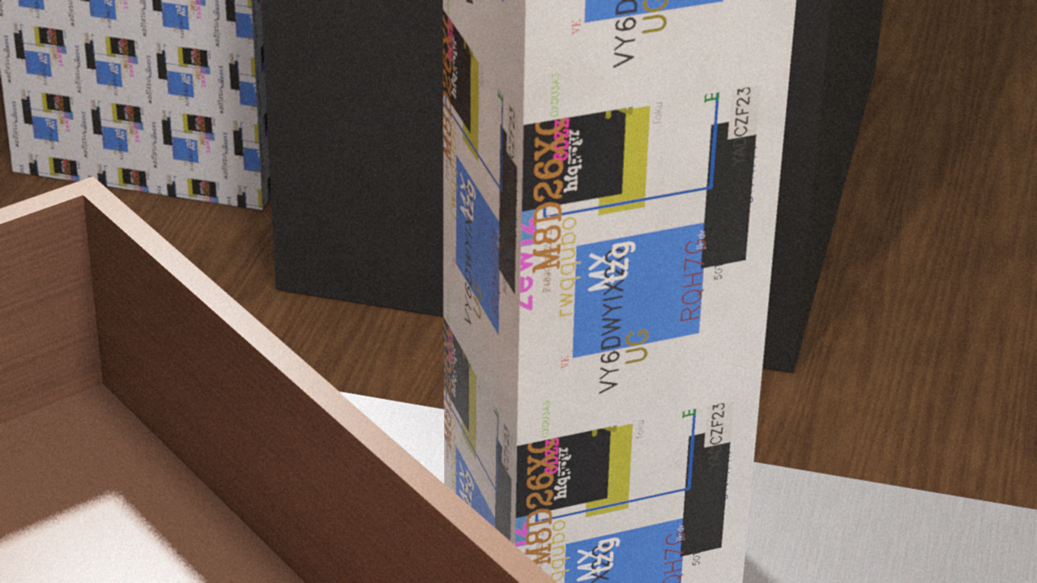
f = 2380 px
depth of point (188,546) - 0.70 m.
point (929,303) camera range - 2.46 m.
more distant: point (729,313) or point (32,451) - Point (32,451).
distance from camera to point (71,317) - 0.75 m.
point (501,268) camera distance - 0.61 m.
